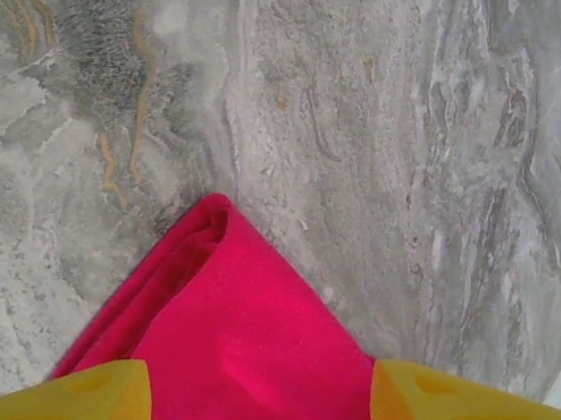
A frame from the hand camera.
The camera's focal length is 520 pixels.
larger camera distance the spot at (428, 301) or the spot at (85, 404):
spot at (428, 301)
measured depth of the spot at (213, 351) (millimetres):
234
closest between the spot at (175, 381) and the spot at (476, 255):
spot at (175, 381)
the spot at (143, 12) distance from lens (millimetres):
176
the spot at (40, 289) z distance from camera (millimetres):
179
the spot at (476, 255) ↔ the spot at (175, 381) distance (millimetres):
286
